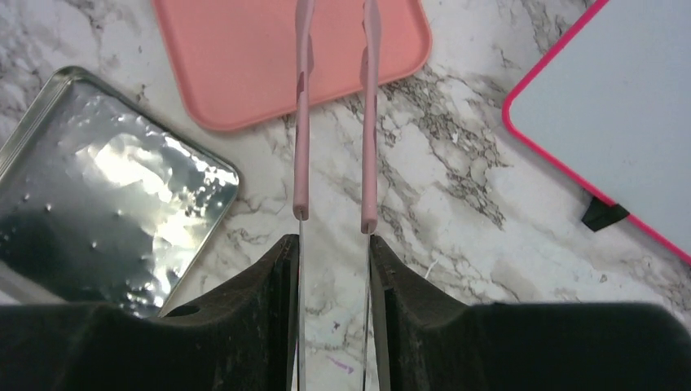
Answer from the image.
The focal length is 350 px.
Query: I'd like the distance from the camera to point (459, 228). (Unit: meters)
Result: 0.313 m.
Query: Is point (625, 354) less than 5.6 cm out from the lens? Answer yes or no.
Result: Yes.
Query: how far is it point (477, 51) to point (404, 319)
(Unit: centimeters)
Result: 31.8 cm.
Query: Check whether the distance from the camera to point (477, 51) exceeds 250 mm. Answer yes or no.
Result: Yes.
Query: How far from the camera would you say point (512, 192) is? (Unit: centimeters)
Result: 31.6 cm.
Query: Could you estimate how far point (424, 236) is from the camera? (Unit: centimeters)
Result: 31.1 cm.
